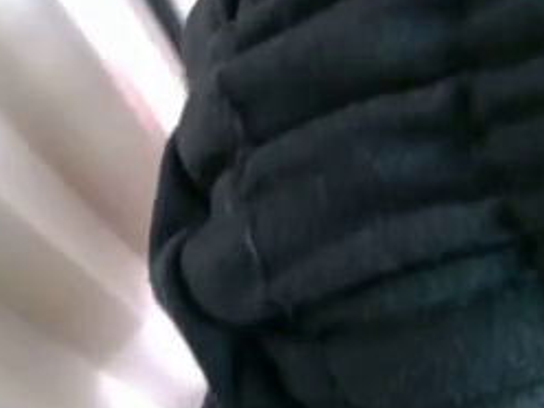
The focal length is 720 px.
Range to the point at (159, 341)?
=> 109.8 cm
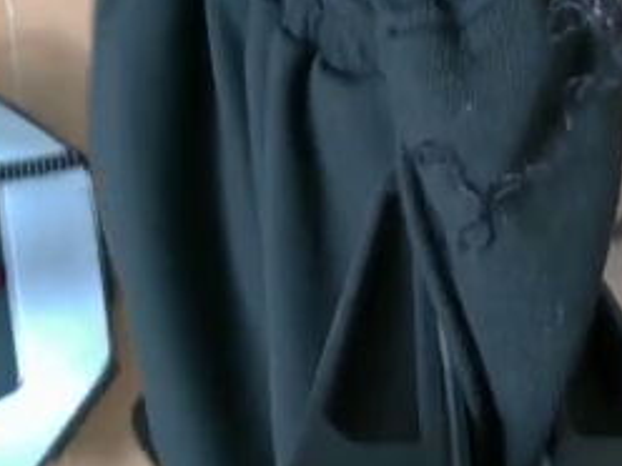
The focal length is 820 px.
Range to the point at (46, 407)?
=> 93.9 cm
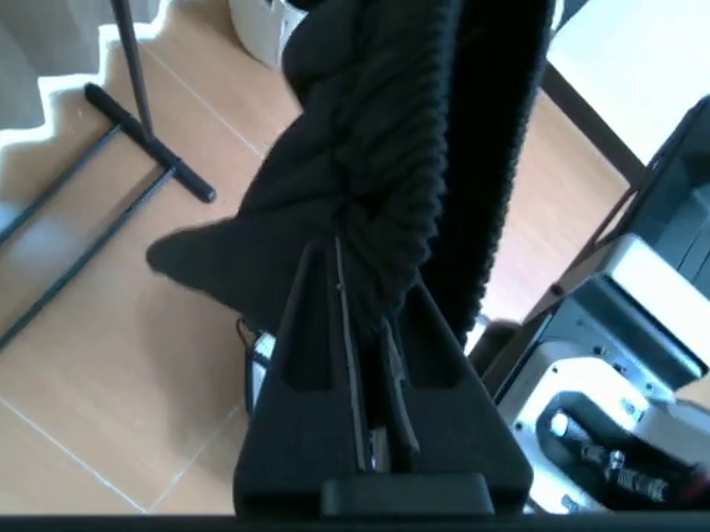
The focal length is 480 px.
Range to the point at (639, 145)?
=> 150.2 cm
